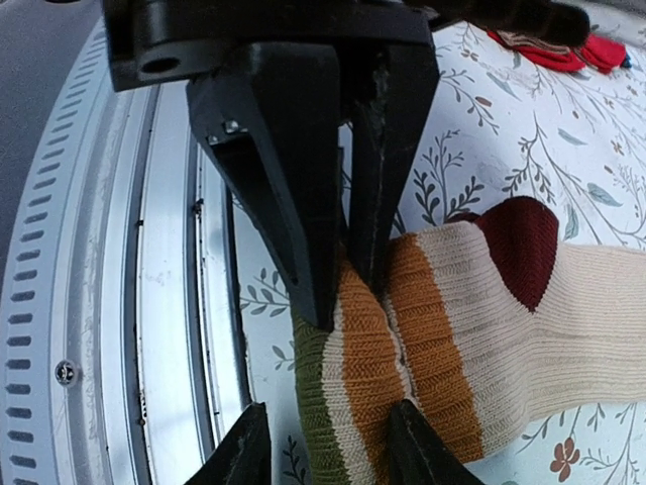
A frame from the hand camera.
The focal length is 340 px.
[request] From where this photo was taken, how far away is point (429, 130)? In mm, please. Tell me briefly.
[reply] Point (429, 130) appears at a camera distance of 173 mm.
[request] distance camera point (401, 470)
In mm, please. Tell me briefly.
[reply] From the lens, point (401, 470) is about 68 mm away.
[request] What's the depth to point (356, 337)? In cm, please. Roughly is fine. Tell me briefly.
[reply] Looking through the camera, point (356, 337) is about 9 cm away.
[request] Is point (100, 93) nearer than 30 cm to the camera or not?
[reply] Yes
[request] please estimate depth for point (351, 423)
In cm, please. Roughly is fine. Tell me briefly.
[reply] Relative to the camera, point (351, 423) sits at a depth of 8 cm.
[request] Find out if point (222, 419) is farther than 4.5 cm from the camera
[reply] Yes
